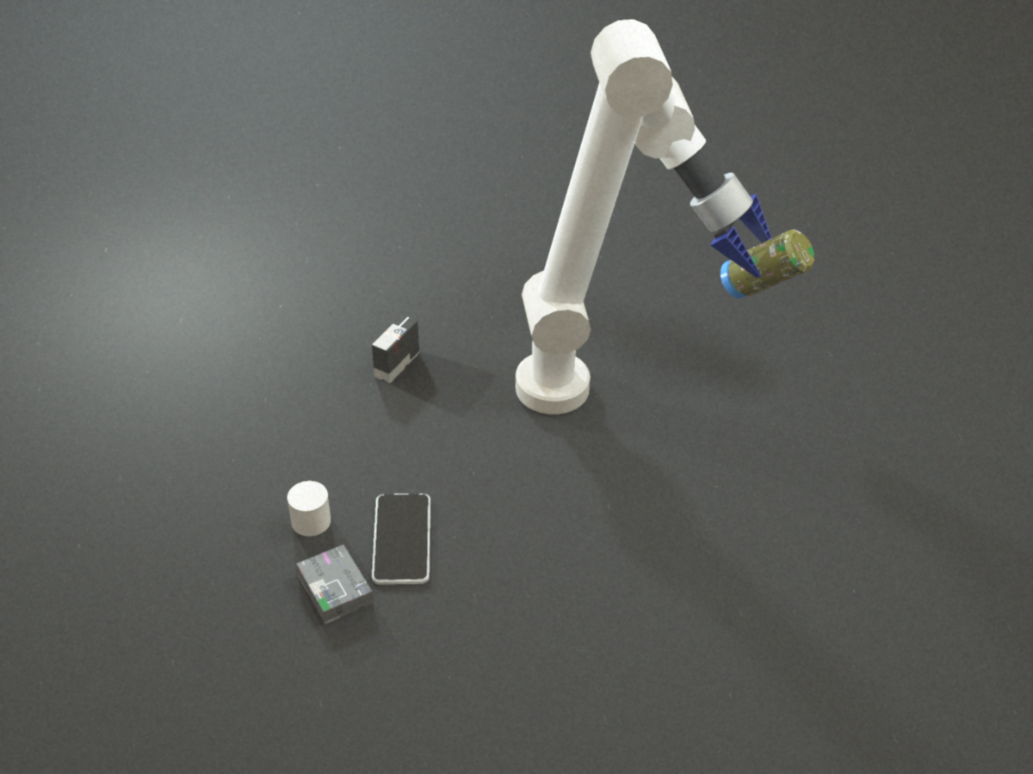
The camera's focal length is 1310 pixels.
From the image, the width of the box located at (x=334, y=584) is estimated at 0.07 metres.
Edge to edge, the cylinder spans 0.05 metres.
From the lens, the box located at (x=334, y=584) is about 1.69 metres away.
